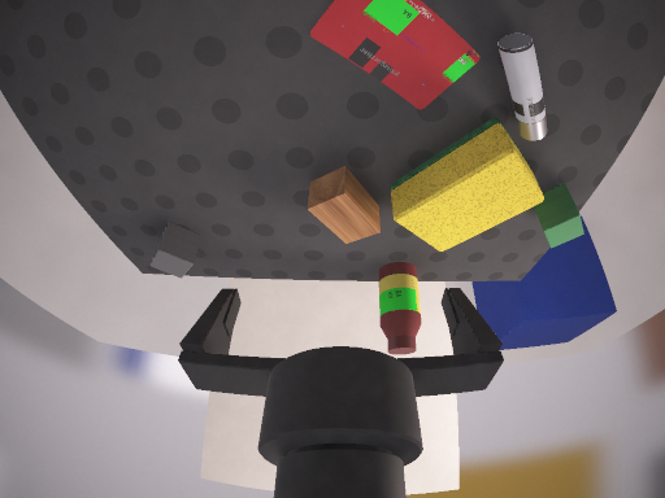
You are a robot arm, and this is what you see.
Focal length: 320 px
Question: Looking at this photo, what's the depth of point (435, 90) (millimetres)? Tell me briefly.
Answer: It's 174 millimeters away.

Question: How far is the block seen at (344, 205) from the battery seen at (524, 84) (millimetres)? Tell me briefly.
Answer: Approximately 147 millimeters.

Question: which one is more distant the block seen at (344, 205) or the bottle seen at (399, 306)
Tell me briefly.
Answer: The bottle is deeper.

